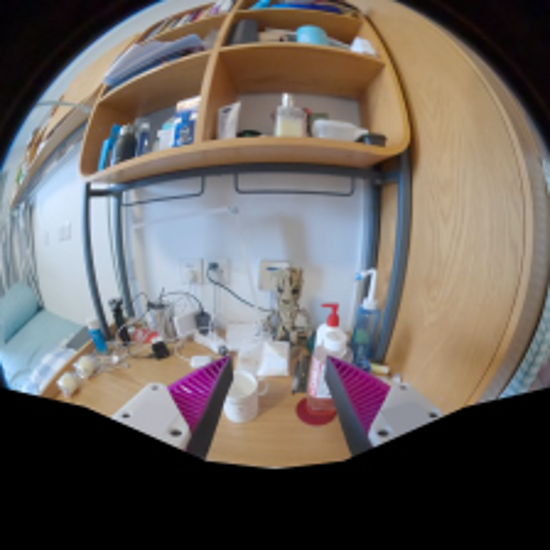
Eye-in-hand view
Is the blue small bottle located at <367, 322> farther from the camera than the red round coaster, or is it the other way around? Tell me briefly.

That would be the blue small bottle.

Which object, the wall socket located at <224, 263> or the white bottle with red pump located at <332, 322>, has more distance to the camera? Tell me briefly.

The wall socket is deeper.

